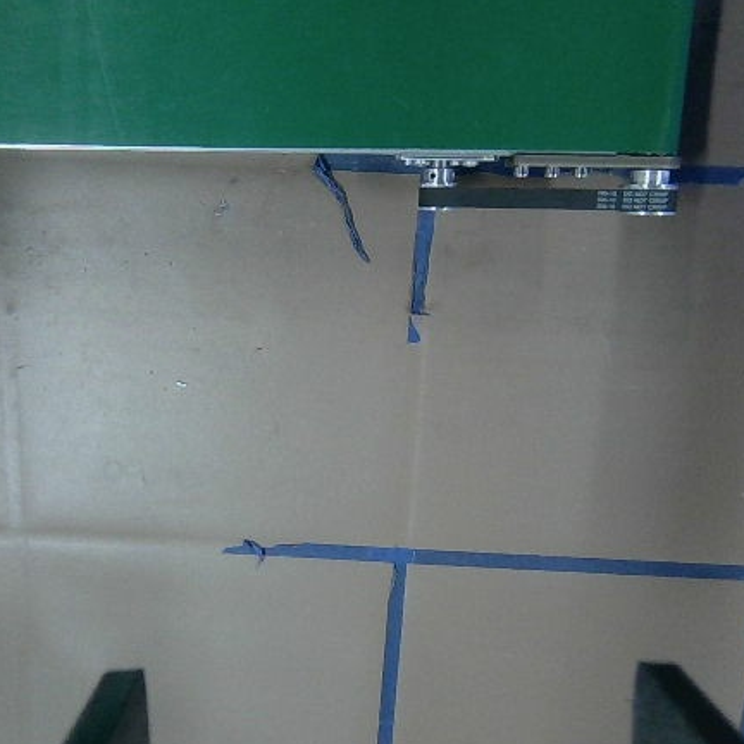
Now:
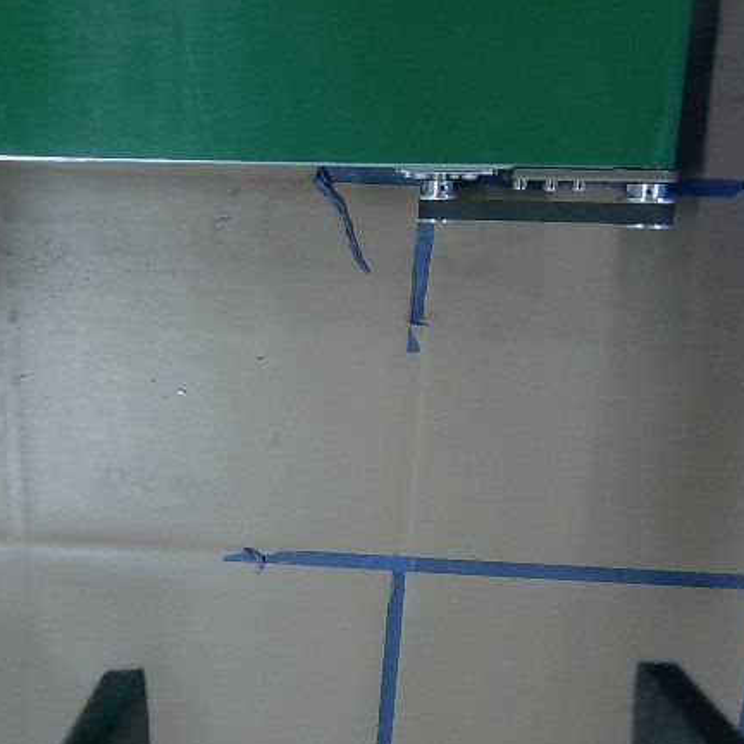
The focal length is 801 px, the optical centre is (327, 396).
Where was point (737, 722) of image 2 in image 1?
[739, 719]
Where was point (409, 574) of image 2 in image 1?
[409, 566]
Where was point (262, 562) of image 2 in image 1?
[262, 554]
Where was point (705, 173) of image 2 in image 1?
[708, 159]
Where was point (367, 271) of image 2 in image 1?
[367, 260]
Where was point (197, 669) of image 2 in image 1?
[197, 662]
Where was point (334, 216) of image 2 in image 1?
[334, 204]
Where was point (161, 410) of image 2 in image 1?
[159, 402]
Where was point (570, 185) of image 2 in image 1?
[572, 171]
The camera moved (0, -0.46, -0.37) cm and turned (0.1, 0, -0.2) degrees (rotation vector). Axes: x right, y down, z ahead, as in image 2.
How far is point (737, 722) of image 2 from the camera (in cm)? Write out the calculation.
Match in image 1: (739, 719)
Lens distortion: small
Without the rotation = (739, 719) rotated by (-0.1, 0, 0.2) degrees = (738, 722)
Shift in x = 738 - 737 = 1 px, too small to triangulate
Estimated depth: about 53.0 cm
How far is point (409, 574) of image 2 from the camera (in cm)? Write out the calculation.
Match in image 1: (409, 566)
Lens distortion: small
Without the rotation = (409, 566) rotated by (-0.1, 0, 0.2) degrees = (408, 568)
Shift in y = 568 - 574 = -6 px, too small to triangulate
Estimated depth: about 51.5 cm
